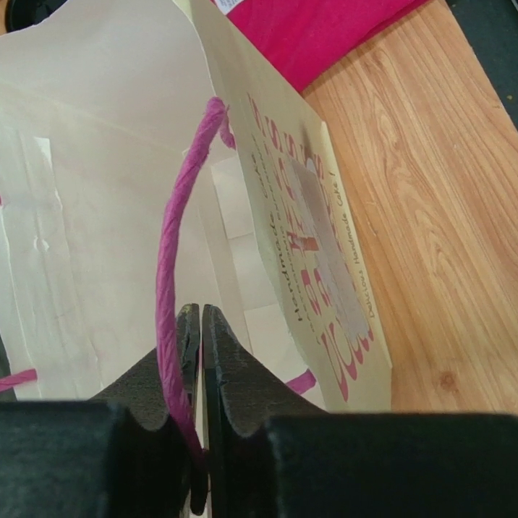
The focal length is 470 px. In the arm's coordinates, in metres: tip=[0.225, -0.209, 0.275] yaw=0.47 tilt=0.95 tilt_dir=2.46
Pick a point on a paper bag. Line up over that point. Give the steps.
Paper bag: pixel (81, 92)
Spot straight below the gripper: (365, 275)
Offset right in the picture ~ -0.089 m
Offset up in the picture ~ 0.096 m
Picture right, in the arm's axes = (cos(yaw), sin(yaw)) = (cos(0.47), sin(0.47)) = (0.892, 0.453)
Picture up, in the arm's axes = (-sin(yaw), cos(yaw)) = (-0.453, 0.892)
Move = offset right * picture right + offset up * picture up = -0.089 * (0.892, 0.453) + 0.096 * (-0.453, 0.892) = (-0.123, 0.045) m
Target = tip + move = (0.225, -0.209) + (-0.123, 0.045) = (0.102, -0.164) m
Length of the move = sqrt((-0.123)**2 + 0.045**2) = 0.131 m
Lined up to begin with (within 0.02 m)? 0.131 >= 0.02, so no
